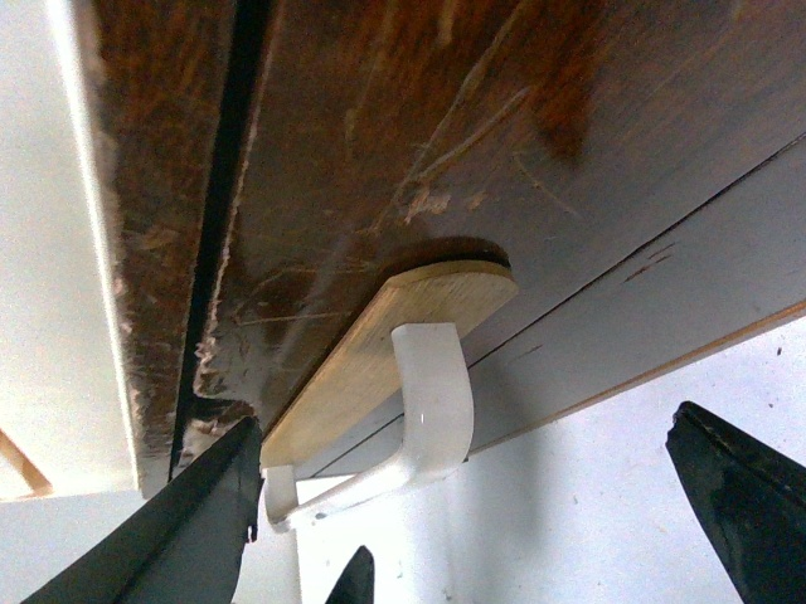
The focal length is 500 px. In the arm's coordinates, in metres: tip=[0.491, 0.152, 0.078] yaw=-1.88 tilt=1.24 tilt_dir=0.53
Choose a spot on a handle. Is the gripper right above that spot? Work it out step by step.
Handle: at (435, 403)
Going straight down, the gripper lands at: (442, 420)
Offset right in the picture ≈ 0.006 m
Offset up in the picture ≈ 0.003 m
Picture right, in the arm's axes = (cos(yaw), sin(yaw)) = (cos(-1.88), sin(-1.88)) = (-0.304, -0.953)
Picture up, in the arm's axes = (-sin(yaw), cos(yaw)) = (0.953, -0.304)
Move = offset right * picture right + offset up * picture up = 0.006 * (-0.304, -0.953) + 0.003 * (0.953, -0.304) = (0.001, -0.007) m
Goal = tip + move = (0.491, 0.152) + (0.001, -0.007) = (0.492, 0.145) m
Distance to move = sqrt(0.001^2 + (-0.007)^2) = 0.007 m
Lined up (within 0.02 m)? 0.007 < 0.02, so yes
